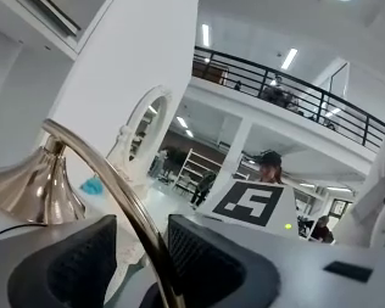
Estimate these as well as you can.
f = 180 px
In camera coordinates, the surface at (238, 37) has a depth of 4.96 metres.
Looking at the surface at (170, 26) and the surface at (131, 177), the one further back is the surface at (131, 177).
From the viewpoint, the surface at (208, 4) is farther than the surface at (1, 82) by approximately 3.93 metres.
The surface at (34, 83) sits 0.29 metres from the camera.
